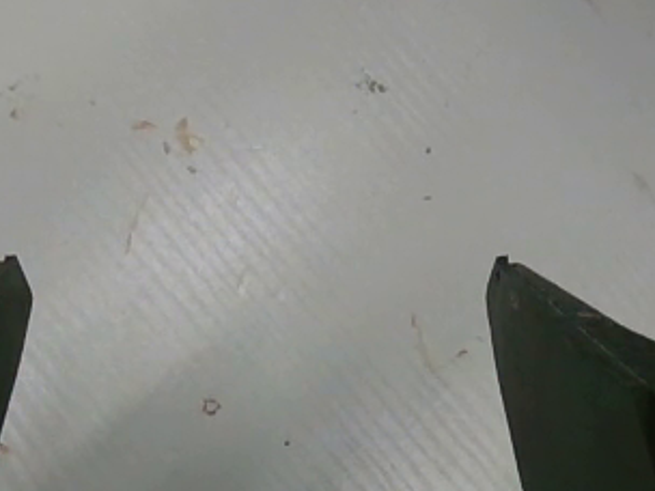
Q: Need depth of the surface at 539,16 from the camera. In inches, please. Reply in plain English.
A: Seen from the camera, the surface at 539,16 lies at a depth of 11.1 in.
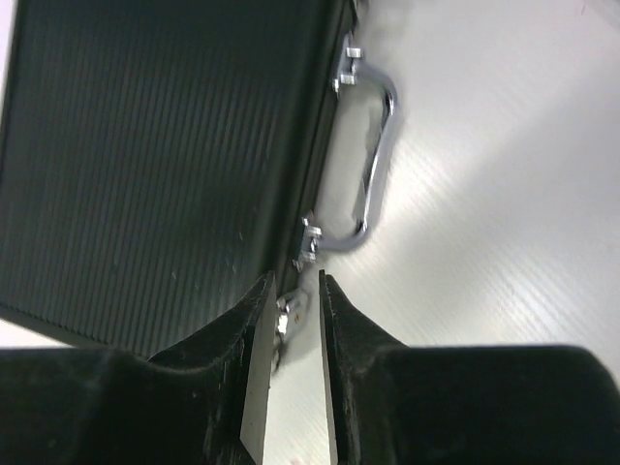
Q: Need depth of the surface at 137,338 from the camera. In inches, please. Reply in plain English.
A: Seen from the camera, the surface at 137,338 lies at a depth of 8.6 in.
